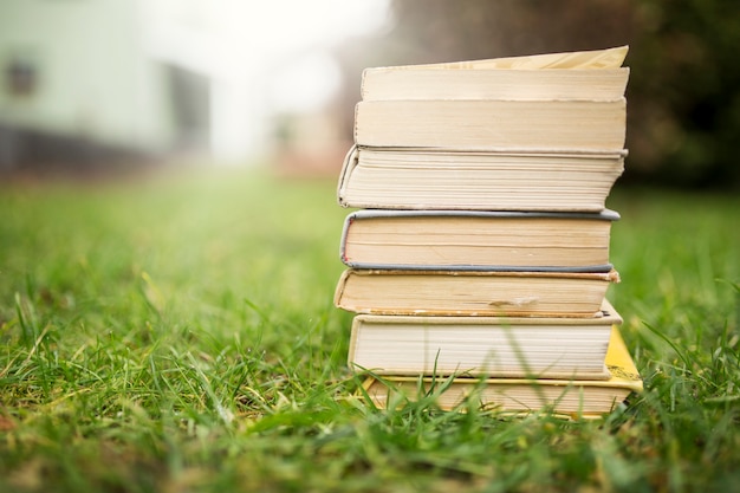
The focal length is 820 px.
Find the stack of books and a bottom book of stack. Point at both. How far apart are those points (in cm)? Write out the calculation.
Stack of books: pixel (487, 232), depth: about 40.3 cm
Bottom book of stack: pixel (519, 388), depth: about 40.6 cm
Difference in the image plane: about 7.8 cm
Depth difference = 40.6 - 40.3 = 0.3 cm
Distance = sqrt(difference in the image plane^2 + depth difference^2) = sqrt(7.8^2 + 0.3^2) = 7.8 cm
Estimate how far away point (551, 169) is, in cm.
39.4
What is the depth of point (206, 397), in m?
0.414
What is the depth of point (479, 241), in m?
0.405
